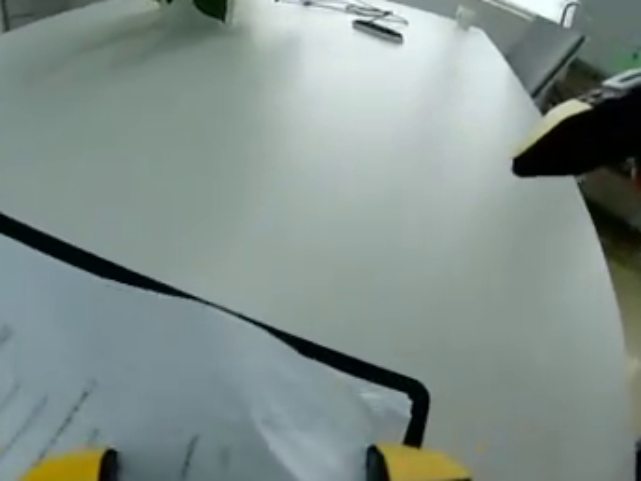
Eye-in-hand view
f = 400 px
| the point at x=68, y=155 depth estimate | 24.3 cm |
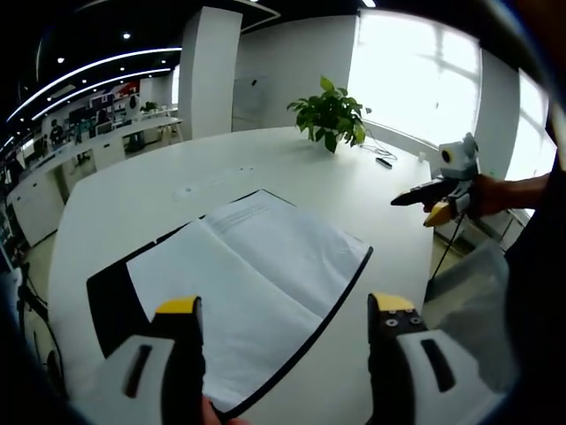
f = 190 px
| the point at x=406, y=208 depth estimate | 51.5 cm |
